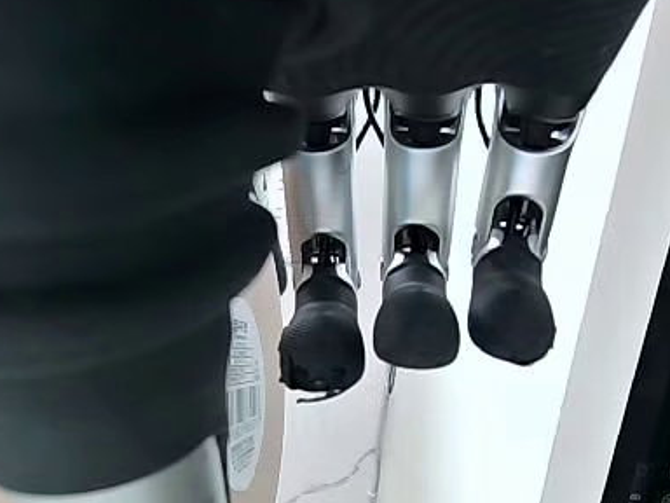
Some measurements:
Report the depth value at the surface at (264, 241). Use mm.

about 69 mm

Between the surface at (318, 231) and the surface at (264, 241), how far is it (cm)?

about 7.3 cm

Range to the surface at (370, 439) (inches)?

about 32.4 in

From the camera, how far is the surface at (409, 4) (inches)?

about 2.6 in

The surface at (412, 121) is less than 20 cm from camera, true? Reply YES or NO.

YES

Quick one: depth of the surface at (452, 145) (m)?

about 0.131 m

